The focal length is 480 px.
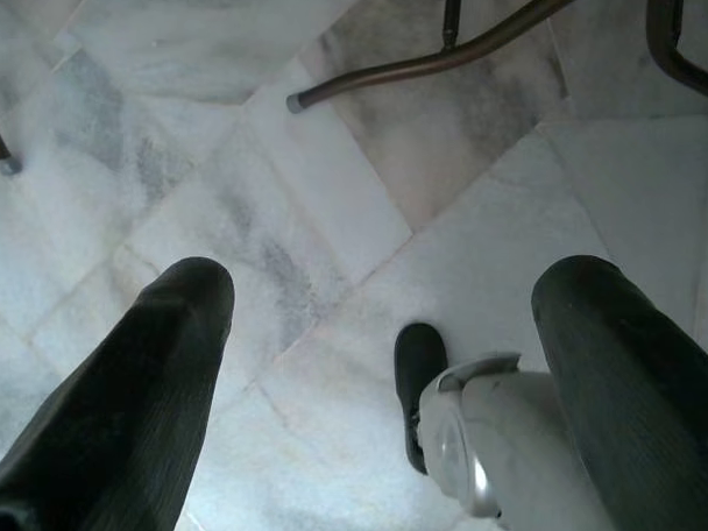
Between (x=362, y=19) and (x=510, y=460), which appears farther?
(x=362, y=19)

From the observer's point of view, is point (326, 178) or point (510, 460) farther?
point (326, 178)

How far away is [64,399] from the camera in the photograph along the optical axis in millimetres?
61

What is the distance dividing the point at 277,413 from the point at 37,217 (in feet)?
1.440

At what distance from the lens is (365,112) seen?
0.647 meters

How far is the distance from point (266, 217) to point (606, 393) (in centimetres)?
60.0

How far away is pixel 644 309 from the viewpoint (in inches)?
3.08

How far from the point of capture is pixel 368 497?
62.0 centimetres

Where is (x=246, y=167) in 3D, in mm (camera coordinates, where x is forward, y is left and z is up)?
(651, 148, 136)

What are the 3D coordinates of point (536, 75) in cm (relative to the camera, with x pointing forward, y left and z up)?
(64.0, -24.9, 26.1)

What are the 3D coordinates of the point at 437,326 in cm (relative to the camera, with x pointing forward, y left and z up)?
(62.7, -11.0, -8.0)

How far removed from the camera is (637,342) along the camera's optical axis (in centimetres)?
7.1

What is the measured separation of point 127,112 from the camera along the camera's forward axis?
663mm

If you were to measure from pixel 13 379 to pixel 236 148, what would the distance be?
456 millimetres

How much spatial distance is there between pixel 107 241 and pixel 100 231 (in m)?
0.018

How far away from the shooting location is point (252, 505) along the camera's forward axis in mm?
634

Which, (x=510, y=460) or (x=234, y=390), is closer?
(x=510, y=460)

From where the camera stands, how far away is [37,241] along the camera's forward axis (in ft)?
2.178

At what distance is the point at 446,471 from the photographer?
0.999 ft

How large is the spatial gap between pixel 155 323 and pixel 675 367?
0.076 meters

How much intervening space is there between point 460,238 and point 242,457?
1.360ft
